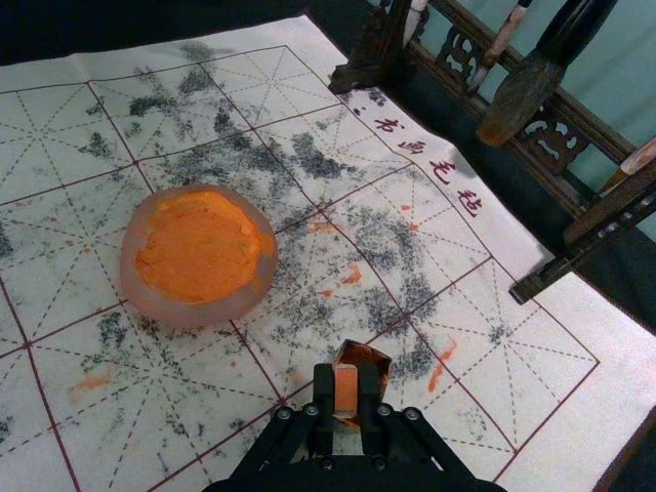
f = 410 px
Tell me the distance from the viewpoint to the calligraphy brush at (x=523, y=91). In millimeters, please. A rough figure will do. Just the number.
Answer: 258
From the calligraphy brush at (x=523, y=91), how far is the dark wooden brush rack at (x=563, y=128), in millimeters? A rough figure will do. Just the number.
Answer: 51
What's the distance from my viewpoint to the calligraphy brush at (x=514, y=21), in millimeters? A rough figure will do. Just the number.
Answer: 265
